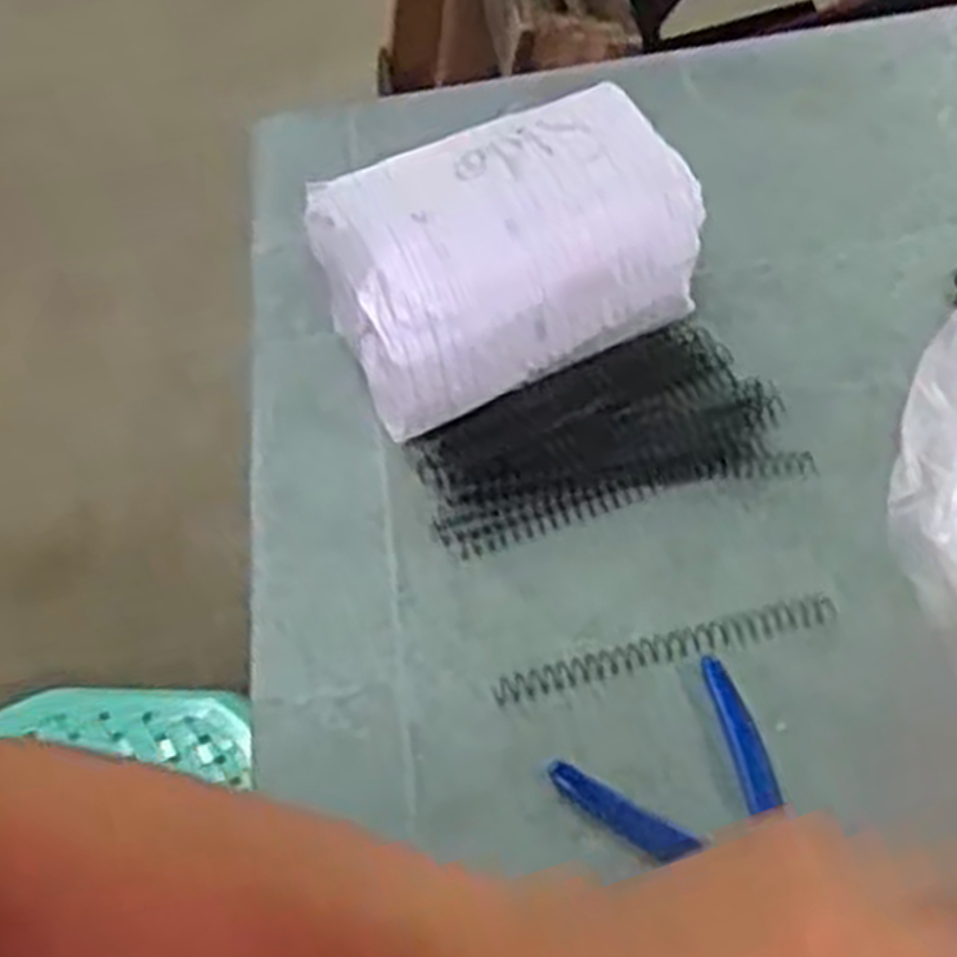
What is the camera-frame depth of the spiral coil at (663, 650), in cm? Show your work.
Edges: (491, 694), (834, 604)
Physical span across the view ≈ 15.4 cm
Span in the image = sqrt((834 - 491)^2 + (694 - 604)^2) = 355 px
Focal length ≈ 1300 px
Depth = focal length * physical span / span in the image = 1300 * 15.4 / 355 = 56.4 cm
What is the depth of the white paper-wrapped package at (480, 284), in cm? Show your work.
Edges: (337, 332), (692, 170)
Physical span across the view ≈ 19.7 cm
Span in the image = sqrt((692 - 337)^2 + (332 - 170)^2) = 390 px
Depth = focal length * physical span / span in the image = 1300 * 19.7 / 390 = 65.7 cm
